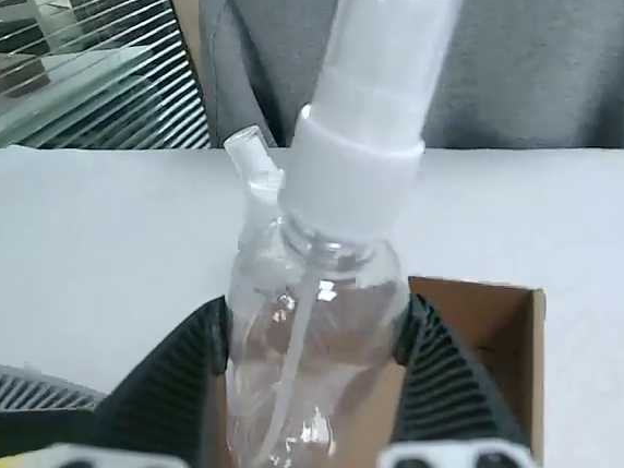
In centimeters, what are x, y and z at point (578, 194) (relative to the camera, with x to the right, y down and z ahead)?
(22.0, -3.2, 40.6)

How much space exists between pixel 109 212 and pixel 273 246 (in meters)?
0.434

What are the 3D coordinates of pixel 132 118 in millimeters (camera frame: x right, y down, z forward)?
(-366, -236, 1013)

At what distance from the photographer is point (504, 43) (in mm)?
413

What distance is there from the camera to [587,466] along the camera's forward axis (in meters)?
0.232

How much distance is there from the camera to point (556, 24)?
38.9 cm

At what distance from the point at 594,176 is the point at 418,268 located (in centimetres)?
18.9

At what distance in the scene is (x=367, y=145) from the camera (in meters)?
0.098

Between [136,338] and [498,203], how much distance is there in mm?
305

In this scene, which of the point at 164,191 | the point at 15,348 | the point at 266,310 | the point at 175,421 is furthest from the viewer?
the point at 164,191

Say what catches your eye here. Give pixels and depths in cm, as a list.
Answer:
- box (494, 339): 29.0 cm
- bottle (316, 270): 11.5 cm

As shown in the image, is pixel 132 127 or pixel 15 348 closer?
pixel 15 348

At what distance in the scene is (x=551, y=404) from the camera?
0.261m

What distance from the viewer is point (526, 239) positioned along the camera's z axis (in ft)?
1.219

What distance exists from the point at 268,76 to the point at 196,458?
0.485 m

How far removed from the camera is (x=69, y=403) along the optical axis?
0.537 feet

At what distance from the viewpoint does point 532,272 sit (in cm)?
34.3

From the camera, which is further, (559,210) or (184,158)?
(184,158)
